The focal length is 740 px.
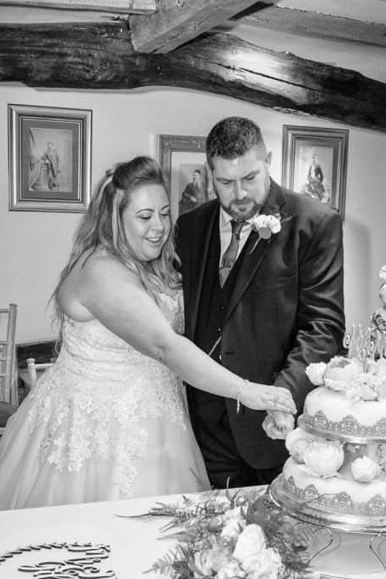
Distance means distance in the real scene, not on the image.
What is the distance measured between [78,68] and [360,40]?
1.52 metres

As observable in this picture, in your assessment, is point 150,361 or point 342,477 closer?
point 342,477

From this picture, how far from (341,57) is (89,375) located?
311cm

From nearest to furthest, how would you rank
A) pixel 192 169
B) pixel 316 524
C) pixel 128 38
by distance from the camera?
pixel 316 524, pixel 128 38, pixel 192 169

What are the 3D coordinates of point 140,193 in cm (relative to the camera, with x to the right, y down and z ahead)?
(-18, -32, 248)

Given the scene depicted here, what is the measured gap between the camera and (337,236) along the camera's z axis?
9.08 feet

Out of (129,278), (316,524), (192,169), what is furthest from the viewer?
(192,169)

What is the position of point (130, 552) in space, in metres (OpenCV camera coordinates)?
(-0.15, 0.62, 1.70)

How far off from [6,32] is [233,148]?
1.65m

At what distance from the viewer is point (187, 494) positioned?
2165 millimetres

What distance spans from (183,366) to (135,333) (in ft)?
0.67

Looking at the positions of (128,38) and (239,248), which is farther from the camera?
(128,38)

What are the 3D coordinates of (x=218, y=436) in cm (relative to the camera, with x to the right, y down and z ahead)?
(10, 57, 281)

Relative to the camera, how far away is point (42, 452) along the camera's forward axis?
2487 mm

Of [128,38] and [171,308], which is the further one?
[128,38]

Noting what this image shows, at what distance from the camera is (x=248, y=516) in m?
1.53

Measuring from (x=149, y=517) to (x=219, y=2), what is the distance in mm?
2023

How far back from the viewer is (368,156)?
5771 mm

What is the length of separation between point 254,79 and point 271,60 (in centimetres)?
18

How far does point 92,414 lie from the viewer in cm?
244

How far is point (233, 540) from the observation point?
4.60 feet

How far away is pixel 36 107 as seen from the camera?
4713 millimetres

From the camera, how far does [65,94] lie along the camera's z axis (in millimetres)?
4790
